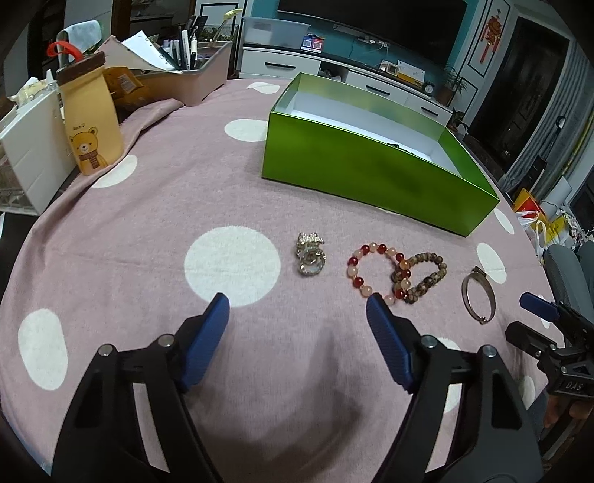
[request] Looking at this photo, what's the depth of the spot at (x=243, y=213)? I need it in millimetres. No need to be exact. Say it as you would aloud.
[reply] One hundred ninety-four millimetres
[request] Camera distance of the spot at (x=472, y=285)? I need it in millimetres. No need to be exact. Say it as you would aloud.
[reply] One hundred ninety-nine millimetres
[request] Depth-wise, which is further back, the spot at (x=391, y=128) or the spot at (x=237, y=230)?
[reply] The spot at (x=391, y=128)
[request] Is the spot at (x=147, y=98) nearer to the camera than the spot at (x=133, y=323), or the other way round?
[reply] The spot at (x=133, y=323)
[request] What is the depth value of the spot at (x=284, y=95)? I need it in millimetres. No need to be exact. Say it as you would aloud.
[reply] Two hundred thirteen millimetres
